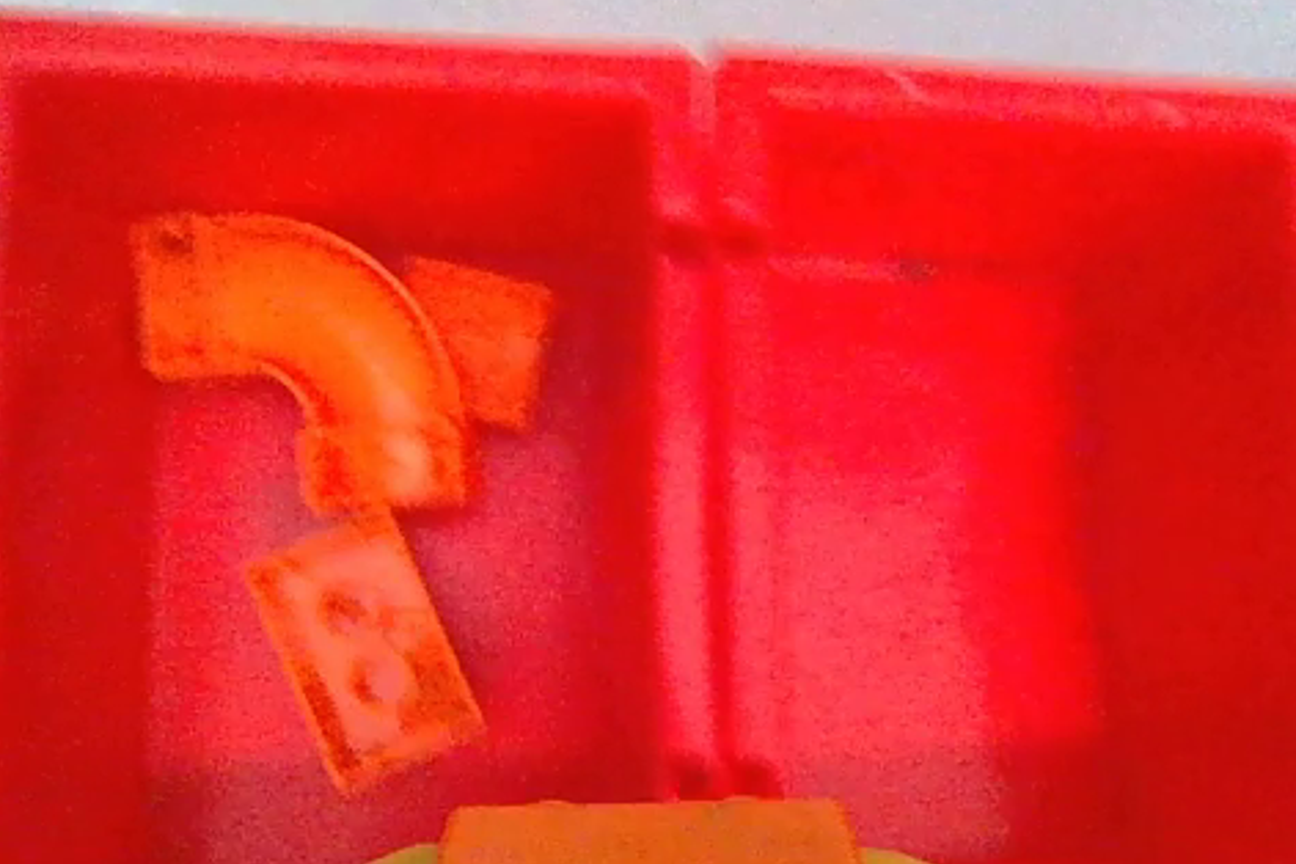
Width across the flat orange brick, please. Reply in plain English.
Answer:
That'd be about 3.1 centimetres.
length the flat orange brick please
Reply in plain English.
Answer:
Somewhere around 5.0 centimetres.
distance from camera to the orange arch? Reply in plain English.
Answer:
That's 22.1 centimetres.
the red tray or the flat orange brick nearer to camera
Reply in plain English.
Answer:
Going with the red tray.
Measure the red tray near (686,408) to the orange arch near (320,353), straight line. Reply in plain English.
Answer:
Best guess: 8.7 centimetres.
